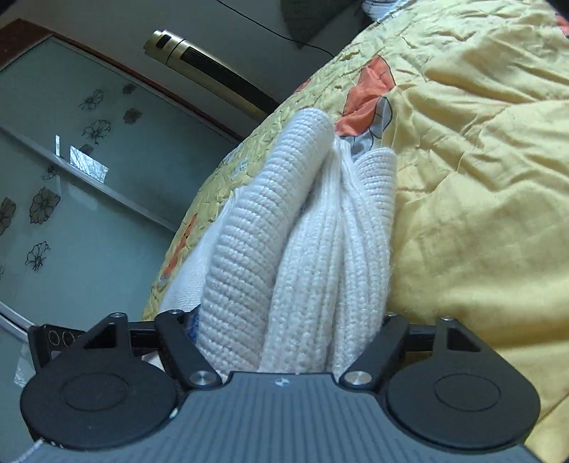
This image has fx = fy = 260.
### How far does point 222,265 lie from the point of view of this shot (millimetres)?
86 millimetres from the camera.

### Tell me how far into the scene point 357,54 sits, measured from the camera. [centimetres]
Around 33.2 centimetres.

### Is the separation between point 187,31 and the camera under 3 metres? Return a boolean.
True

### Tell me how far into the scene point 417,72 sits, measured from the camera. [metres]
I'd say 0.175 metres.

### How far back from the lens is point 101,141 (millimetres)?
I'd say 1095 millimetres.

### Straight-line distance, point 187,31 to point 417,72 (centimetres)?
About 144.9 centimetres.

